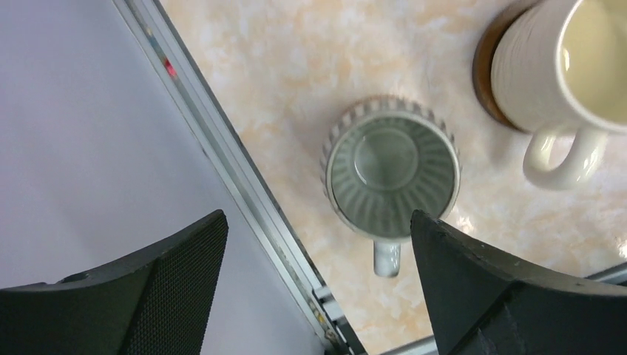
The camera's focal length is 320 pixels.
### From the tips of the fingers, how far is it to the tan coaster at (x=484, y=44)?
208 mm

